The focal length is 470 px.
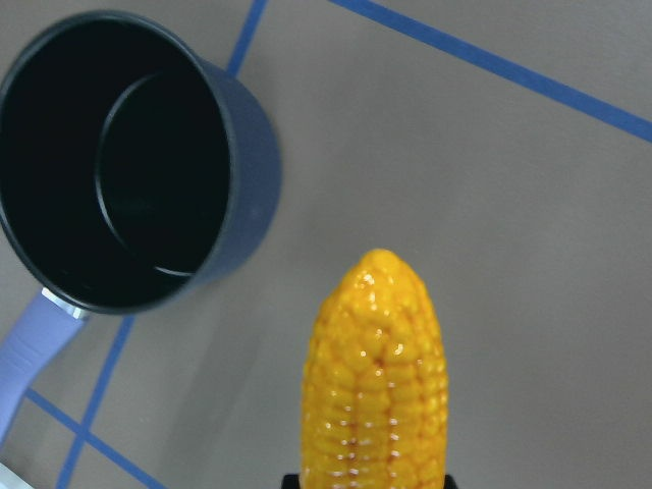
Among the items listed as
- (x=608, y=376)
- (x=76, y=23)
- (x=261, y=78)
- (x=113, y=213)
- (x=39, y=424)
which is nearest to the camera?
(x=76, y=23)

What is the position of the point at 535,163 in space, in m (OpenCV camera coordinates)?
(0.128, -0.048, 0.287)

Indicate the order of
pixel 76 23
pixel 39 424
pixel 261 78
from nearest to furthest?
pixel 76 23
pixel 261 78
pixel 39 424

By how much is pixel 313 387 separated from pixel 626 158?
0.800ft

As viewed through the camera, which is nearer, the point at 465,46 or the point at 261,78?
the point at 465,46

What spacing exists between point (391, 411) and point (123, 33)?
0.26 metres

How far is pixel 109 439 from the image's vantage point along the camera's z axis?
39.6 cm

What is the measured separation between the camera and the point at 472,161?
0.30 metres

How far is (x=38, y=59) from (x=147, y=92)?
77 mm

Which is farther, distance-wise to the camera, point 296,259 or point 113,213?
point 113,213

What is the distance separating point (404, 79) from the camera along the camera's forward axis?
0.30m

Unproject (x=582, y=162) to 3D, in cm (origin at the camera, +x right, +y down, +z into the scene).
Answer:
(15.3, -4.8, 28.0)

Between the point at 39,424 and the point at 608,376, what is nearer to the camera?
the point at 608,376

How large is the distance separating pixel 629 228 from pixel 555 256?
4.3 cm

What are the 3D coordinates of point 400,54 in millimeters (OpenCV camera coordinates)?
(48, -121, 302)

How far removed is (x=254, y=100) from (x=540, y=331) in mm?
240

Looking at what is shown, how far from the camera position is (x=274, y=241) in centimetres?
33.8

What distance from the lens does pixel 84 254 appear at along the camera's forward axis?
0.33 meters

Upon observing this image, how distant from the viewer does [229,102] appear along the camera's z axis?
25.7 centimetres

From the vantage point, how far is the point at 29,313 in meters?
0.30

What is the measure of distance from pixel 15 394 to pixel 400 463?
0.28m

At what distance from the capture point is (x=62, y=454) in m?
0.41

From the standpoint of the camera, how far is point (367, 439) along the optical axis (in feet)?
0.41
